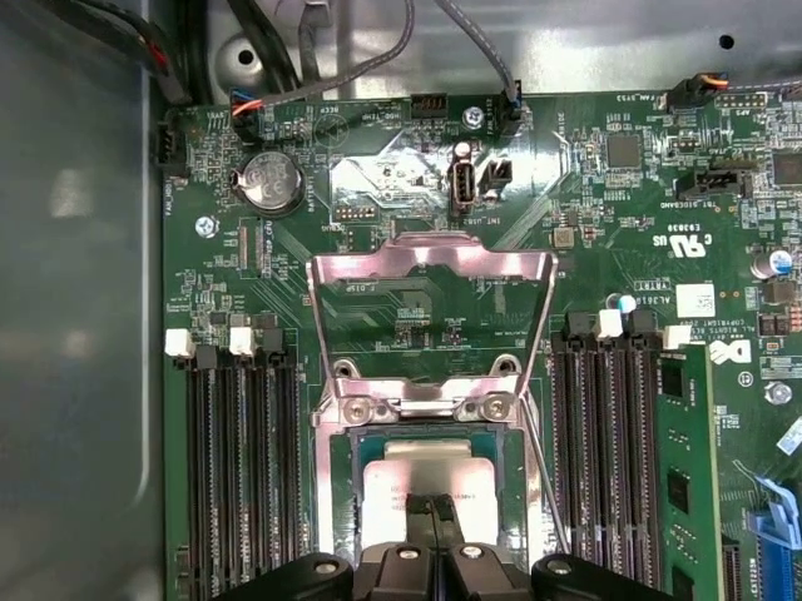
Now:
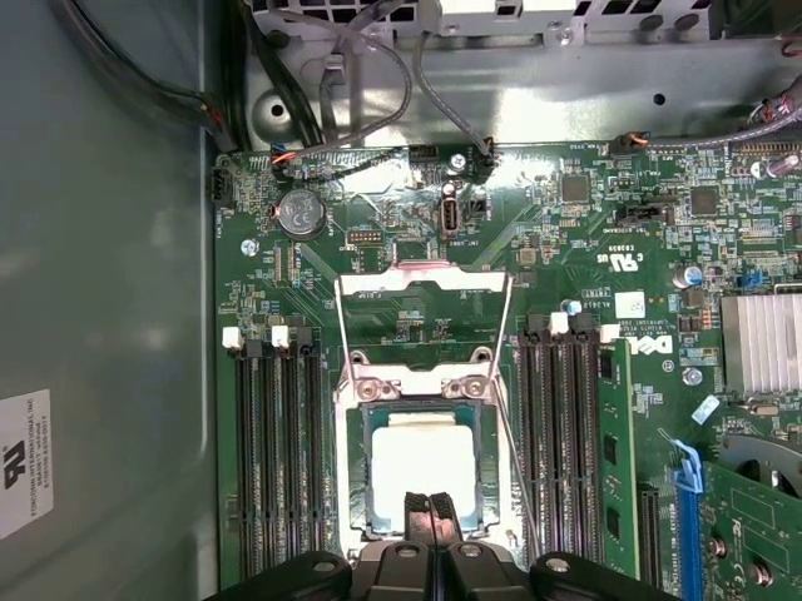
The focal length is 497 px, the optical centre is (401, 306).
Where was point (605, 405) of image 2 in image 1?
[670, 431]
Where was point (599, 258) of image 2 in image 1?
[656, 240]
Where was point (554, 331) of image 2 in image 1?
[603, 334]
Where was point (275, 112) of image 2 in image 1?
[242, 59]
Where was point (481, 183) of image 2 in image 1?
[503, 145]
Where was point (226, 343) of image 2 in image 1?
[170, 350]
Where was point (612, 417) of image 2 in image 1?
[681, 449]
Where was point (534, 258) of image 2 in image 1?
[572, 240]
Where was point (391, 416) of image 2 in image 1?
[388, 444]
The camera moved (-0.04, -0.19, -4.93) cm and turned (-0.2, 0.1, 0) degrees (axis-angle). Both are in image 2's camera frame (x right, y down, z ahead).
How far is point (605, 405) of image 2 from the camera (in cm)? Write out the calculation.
Same point in image 1: (670, 431)
Lens distortion: small
Without the rotation = (670, 431) rotated by (0.2, -0.1, 0) degrees = (669, 429)
Shift in x = 669 − 605 = 64 px
Pixels from centre = 669 − 401 = 268 px
Depth = (focal length × move right − pixels from centre × move ahead) / shift = (497 × (-0.04) − 268 × (-4.93)) / 64 = (-19.88 − (-1321.24)) / 64 = 1301.36 / 64 = 20.3 cm
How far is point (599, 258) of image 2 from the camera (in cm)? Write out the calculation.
Same point in image 1: (656, 240)
Lens distortion: small
Without the rotation = (656, 240) rotated by (0.2, -0.1, 0) degrees = (655, 238)
Shift in x = 655 − 599 = 56 px
Pixels from centre = 655 − 401 = 254 px
Depth = (focal length × move right − pixels from centre × move ahead) / shift = (497 × (-0.04) − 254 × (-4.93)) / 56 = (-19.88 − (-1252.22)) / 56 = 1232.34 / 56 = 22.0 cm
